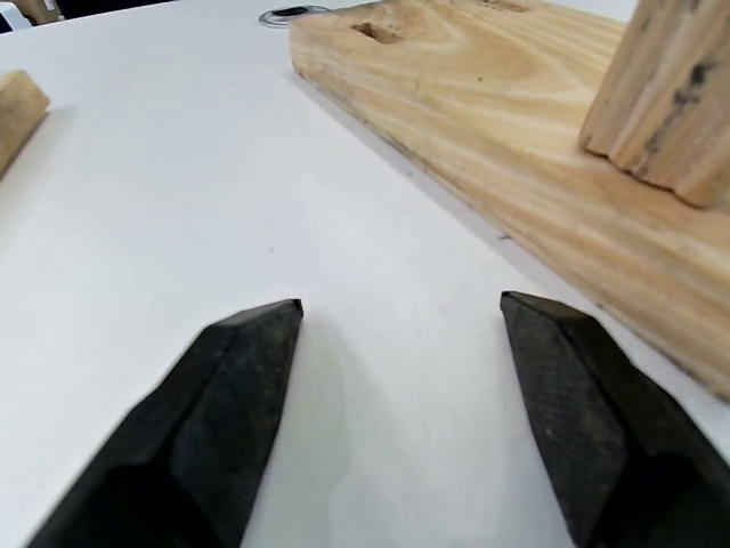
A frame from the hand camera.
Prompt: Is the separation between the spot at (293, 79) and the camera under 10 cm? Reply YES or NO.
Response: NO

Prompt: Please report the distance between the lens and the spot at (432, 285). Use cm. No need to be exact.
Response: 11 cm

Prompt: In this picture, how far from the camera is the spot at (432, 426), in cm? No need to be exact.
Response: 9 cm

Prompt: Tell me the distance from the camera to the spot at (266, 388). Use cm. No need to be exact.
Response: 7 cm

